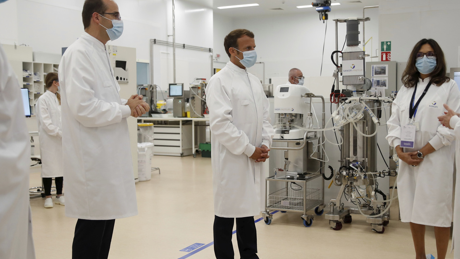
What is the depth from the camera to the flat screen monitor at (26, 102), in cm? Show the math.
Edge pixels: (24, 88), (28, 117)
Actual size parallel to the image plane ≈ 37.8 cm
Size in the image = √((28 - 24)² + (117 - 88)²) = 29 px
Focal length ≈ 460 px
Depth = focal length · actual size / size in the image = 460 · 37.8 / 29 = 599.6 cm
